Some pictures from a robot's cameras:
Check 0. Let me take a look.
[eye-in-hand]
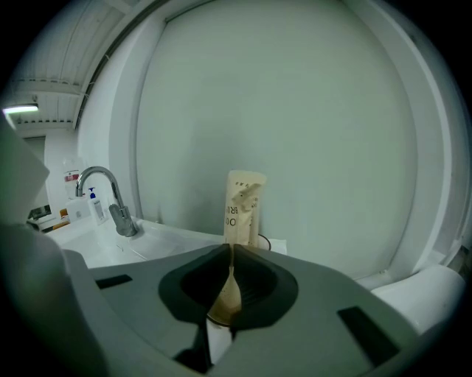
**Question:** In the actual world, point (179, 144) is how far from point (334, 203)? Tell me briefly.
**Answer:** 60.8 cm

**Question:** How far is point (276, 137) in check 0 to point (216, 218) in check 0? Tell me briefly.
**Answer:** 35.5 cm

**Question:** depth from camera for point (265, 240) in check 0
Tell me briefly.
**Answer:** Around 19.5 cm.

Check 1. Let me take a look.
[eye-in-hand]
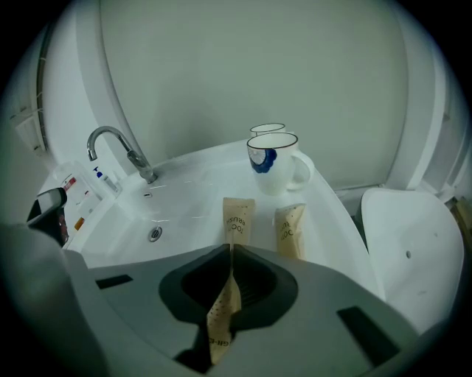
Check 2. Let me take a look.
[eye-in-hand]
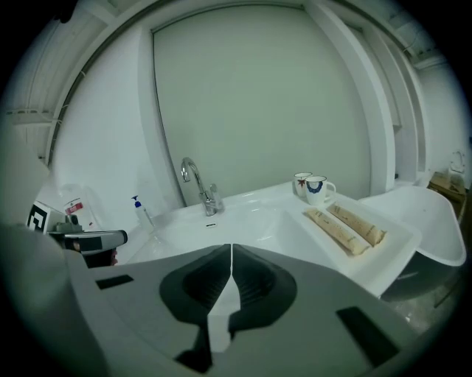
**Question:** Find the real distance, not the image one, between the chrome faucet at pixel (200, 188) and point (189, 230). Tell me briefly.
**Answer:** About 19.0 cm, straight-line.

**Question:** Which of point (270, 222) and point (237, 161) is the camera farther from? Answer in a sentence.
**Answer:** Point (237, 161) is the farther one.

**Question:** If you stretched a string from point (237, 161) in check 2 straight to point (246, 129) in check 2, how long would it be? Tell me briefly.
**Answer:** Roughly 18.5 cm in a straight line.

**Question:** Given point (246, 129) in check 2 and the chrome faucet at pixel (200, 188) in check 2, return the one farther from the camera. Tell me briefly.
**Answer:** Looks like point (246, 129) in check 2.

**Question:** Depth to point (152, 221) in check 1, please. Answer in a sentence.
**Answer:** I'd estimate 39.5 cm.

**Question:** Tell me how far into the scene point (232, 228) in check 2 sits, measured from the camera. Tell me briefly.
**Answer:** 43.6 cm from the camera.

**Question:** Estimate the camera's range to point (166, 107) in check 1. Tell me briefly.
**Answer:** 37.0 cm or so.

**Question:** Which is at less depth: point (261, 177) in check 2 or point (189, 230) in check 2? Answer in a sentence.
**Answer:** Point (189, 230) in check 2 is closest.

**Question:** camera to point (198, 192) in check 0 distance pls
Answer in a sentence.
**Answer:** The camera is 41.8 cm from point (198, 192) in check 0.

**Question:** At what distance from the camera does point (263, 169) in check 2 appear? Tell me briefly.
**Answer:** Depth: 62.5 cm.

